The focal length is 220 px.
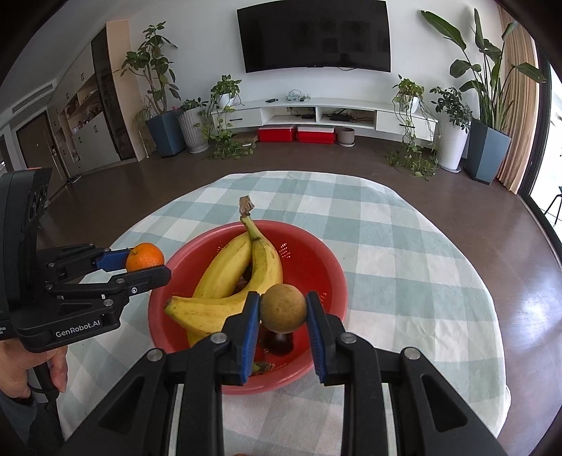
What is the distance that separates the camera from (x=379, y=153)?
1631mm

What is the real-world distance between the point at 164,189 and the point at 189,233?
5.176 feet

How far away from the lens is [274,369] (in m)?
0.140

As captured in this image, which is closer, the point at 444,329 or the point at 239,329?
the point at 239,329

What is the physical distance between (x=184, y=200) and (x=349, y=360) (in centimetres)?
44.7

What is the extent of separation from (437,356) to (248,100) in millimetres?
2351

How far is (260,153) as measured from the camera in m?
1.797

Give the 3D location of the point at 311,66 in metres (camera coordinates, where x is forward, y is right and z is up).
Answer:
(1.439, 0.264, 1.597)

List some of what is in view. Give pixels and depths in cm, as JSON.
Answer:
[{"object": "dark fruit", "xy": [279, 342], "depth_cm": 18.5}, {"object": "small brown round fruit", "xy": [283, 308], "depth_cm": 10.5}, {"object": "bananas", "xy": [266, 264], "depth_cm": 20.8}]

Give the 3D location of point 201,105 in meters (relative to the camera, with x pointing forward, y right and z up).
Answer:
(1.772, -0.825, 1.419)

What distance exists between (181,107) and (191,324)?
7.722ft

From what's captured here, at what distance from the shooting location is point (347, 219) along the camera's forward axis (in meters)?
0.334

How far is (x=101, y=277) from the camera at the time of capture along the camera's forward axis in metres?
0.285

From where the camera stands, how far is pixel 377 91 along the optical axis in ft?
4.778

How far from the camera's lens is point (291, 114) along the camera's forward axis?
186.7cm

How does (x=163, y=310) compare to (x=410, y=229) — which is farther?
(x=410, y=229)

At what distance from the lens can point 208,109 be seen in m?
1.769

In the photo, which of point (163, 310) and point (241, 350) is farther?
point (163, 310)
